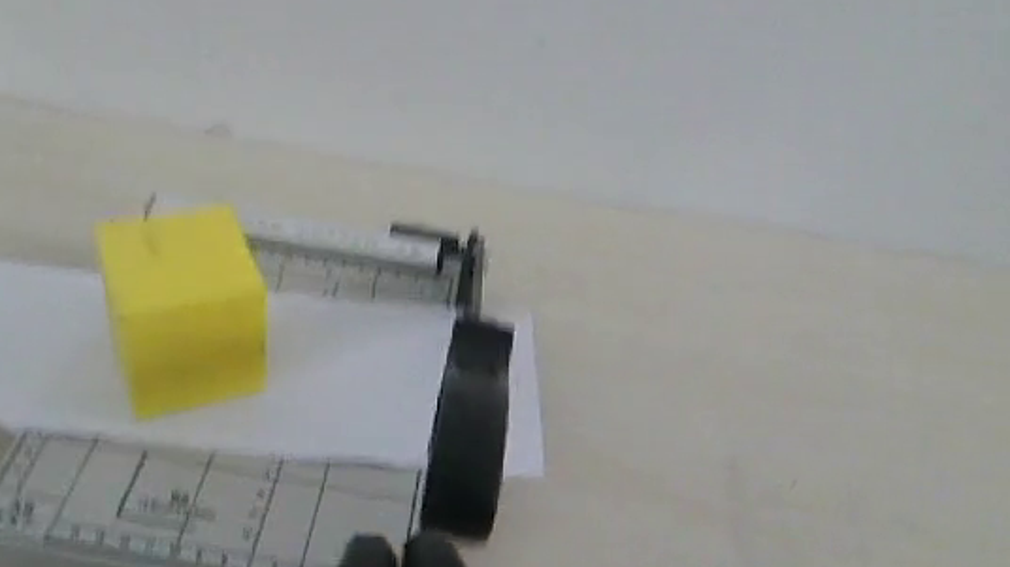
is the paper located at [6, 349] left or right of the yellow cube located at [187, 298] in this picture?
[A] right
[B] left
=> B
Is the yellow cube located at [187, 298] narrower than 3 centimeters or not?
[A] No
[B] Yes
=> A
